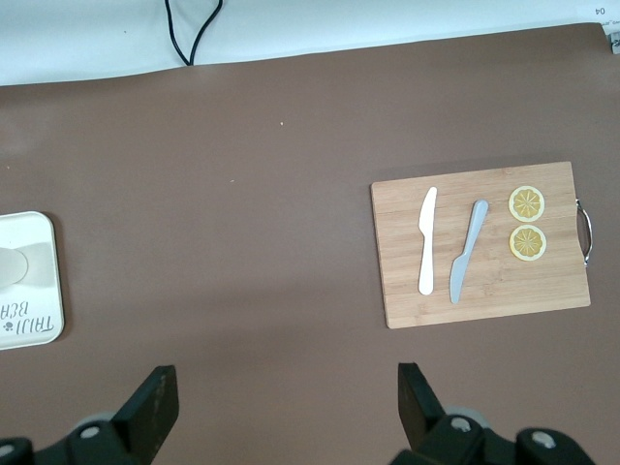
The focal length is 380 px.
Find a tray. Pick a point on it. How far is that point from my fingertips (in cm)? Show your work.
Where the fingertips would meet: at (287, 370), depth ≈ 16.4 cm
Tray: at (28, 321), depth ≈ 61.7 cm
Forward = object depth − fingertip depth = 61.7 − 16.4 = 45.3 cm
Right of the fingertips ≈ -46.1 cm
Down from the fingertips ≈ 8.5 cm
Straight-line distance = √(forward² + right² + down²) = √(45.3² + (-46.1)² + 8.5²) = 65.2 cm
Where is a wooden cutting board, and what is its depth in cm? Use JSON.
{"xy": [483, 300], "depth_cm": 60.3}
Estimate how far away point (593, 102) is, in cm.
62.6
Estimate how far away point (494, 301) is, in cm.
60.3
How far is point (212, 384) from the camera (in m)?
0.613
